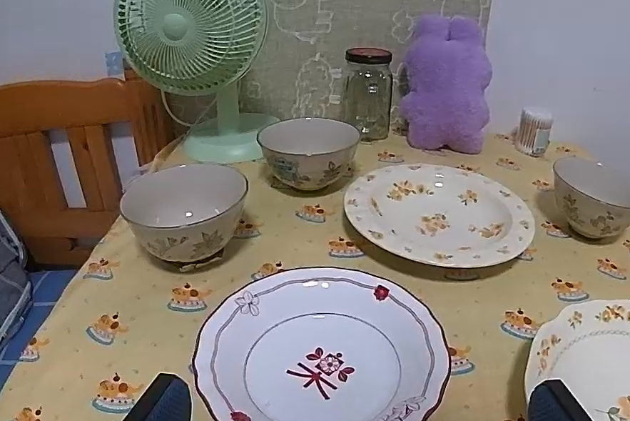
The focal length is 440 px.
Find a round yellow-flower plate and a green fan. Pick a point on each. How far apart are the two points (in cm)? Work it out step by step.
Round yellow-flower plate: at (440, 214), depth ≈ 50.2 cm
Green fan: at (194, 36), depth ≈ 45.4 cm
Gap across the image ≈ 36.4 cm
Depth gap = 50.2 − 45.4 = 4.8 cm
Distance = √(gap across the image² + depth gap²) = √(36.4² + 4.8²) = 36.7 cm
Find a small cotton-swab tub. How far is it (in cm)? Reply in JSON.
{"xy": [536, 129], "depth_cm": 65.6}
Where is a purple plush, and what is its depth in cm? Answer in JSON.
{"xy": [447, 86], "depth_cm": 61.7}
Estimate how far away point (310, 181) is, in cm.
49.9
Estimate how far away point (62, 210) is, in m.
0.822
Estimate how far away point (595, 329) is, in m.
0.334
